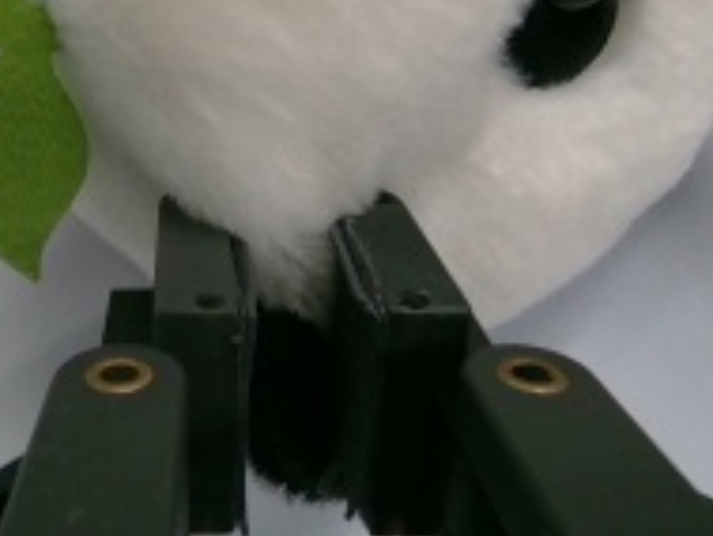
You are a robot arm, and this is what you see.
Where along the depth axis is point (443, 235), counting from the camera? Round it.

About 0.11 m

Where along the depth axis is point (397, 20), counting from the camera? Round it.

About 0.11 m

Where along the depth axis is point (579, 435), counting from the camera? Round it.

About 0.07 m

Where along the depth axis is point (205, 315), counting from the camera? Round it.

About 0.08 m

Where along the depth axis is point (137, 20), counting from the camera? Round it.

About 0.08 m

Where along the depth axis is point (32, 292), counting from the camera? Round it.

About 0.15 m

